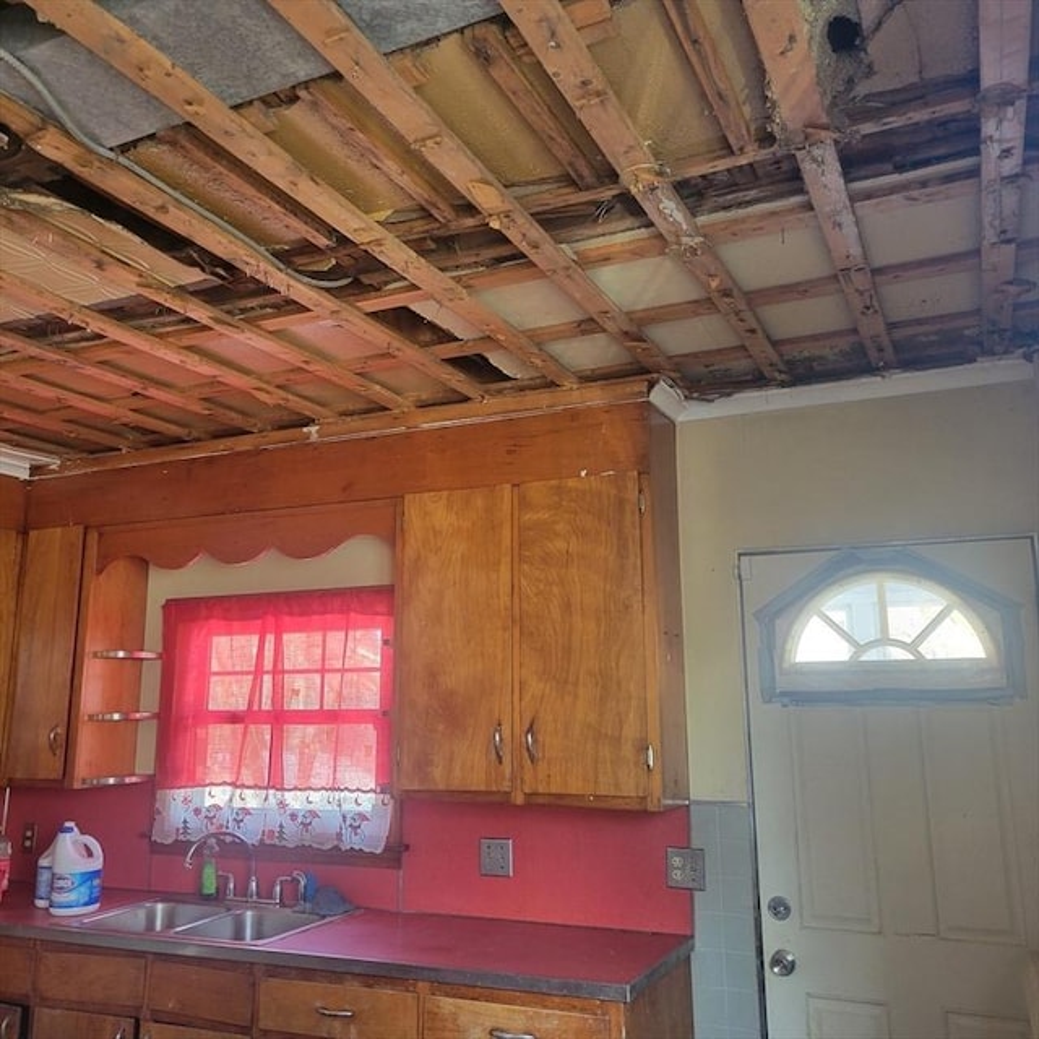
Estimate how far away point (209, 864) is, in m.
3.441
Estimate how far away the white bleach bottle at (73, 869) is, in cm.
329.9
